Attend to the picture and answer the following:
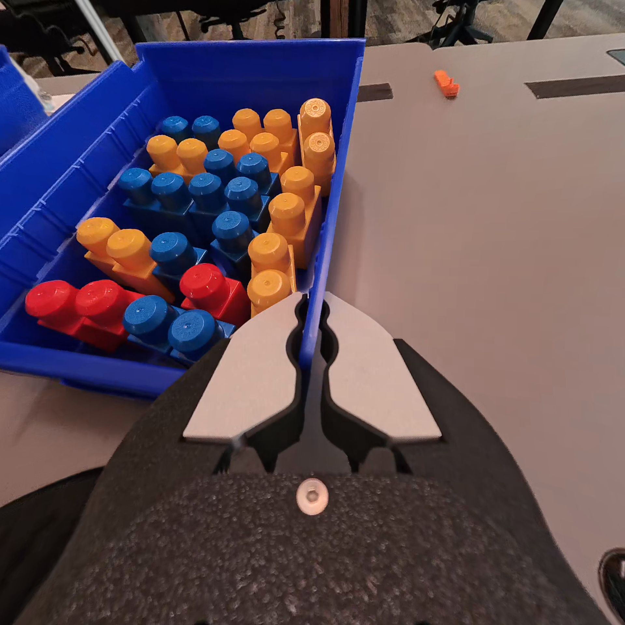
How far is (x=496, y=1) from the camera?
245.0cm

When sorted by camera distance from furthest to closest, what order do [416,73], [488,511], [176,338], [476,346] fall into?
[416,73], [476,346], [176,338], [488,511]

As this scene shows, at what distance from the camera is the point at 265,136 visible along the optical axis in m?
0.233

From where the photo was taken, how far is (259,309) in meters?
0.157

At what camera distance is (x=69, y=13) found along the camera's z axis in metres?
1.392

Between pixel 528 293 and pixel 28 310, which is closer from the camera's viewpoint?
pixel 28 310

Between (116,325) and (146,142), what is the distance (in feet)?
0.627

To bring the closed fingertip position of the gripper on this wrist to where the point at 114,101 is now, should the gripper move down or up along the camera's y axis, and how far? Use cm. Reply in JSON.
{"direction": "up", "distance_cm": 17.1}

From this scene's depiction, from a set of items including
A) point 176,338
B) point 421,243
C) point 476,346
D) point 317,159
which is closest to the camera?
point 176,338

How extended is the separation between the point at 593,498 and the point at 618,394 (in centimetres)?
7.2

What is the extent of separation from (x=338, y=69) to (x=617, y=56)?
54.0 cm

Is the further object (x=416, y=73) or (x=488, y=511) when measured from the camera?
(x=416, y=73)

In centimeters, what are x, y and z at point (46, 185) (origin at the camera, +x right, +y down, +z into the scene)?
(-18.6, -8.9, 18.3)

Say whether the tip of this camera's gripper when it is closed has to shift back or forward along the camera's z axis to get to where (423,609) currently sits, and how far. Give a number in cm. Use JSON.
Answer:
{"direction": "back", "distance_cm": 10.6}

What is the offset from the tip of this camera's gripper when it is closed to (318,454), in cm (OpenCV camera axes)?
(0.4, 9.9, 2.3)

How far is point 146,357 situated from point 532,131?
1.627ft

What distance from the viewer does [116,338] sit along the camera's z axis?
0.195 m

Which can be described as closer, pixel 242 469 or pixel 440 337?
pixel 242 469

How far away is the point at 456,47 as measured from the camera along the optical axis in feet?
1.504

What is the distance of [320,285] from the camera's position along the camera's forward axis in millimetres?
118

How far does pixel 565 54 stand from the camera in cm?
43.2

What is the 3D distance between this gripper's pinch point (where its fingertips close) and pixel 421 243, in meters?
0.154

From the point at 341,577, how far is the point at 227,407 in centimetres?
4.4

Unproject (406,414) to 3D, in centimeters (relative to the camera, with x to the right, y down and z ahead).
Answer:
(2.5, 2.7, 6.9)

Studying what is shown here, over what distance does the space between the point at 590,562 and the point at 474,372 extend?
4.16 inches

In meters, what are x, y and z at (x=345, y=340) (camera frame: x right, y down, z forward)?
(0.012, 0.010, 0.094)

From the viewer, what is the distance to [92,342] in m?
0.183
